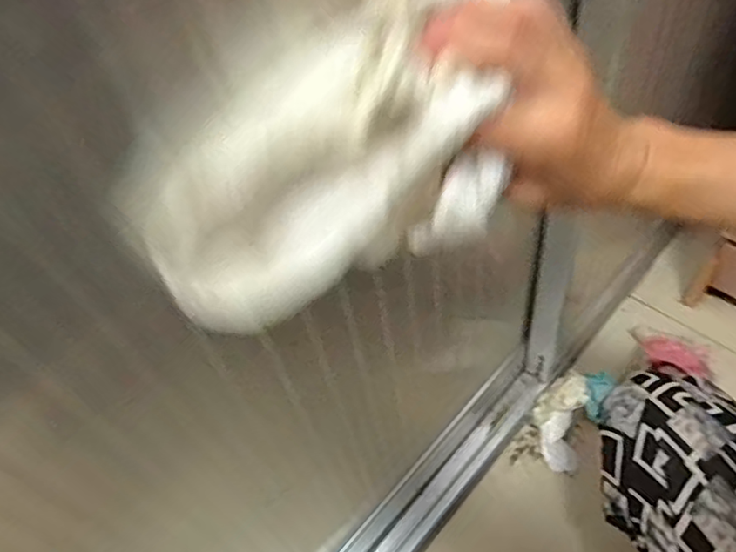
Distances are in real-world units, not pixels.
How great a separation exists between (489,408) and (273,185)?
0.584 metres

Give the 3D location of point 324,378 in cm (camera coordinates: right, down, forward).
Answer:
(-5.8, 13.9, 79.7)

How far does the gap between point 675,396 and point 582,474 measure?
253 mm

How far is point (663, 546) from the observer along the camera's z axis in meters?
0.437

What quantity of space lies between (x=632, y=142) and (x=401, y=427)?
0.597 m

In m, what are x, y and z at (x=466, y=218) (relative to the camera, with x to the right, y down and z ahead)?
(0.048, -0.028, 0.277)

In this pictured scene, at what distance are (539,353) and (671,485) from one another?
294mm

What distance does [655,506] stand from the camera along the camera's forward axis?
1.468 feet

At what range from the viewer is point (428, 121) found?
245 mm

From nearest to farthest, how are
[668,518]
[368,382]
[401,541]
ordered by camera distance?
[668,518] → [401,541] → [368,382]

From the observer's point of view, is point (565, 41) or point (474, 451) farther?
point (474, 451)

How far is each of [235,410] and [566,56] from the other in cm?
58.4

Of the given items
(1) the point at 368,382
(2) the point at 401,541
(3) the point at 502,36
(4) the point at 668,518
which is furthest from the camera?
(1) the point at 368,382

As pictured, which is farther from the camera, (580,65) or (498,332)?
(498,332)

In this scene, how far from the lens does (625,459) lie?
0.482 metres

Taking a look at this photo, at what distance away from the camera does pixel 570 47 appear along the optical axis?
0.274m

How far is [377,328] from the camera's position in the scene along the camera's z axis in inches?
33.22

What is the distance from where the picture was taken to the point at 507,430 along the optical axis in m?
0.740

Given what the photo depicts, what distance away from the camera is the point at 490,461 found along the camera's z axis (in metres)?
0.727

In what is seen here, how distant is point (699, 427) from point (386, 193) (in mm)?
356

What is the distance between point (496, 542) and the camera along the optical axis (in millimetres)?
680

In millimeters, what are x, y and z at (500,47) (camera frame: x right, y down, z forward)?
(58, -101, 252)
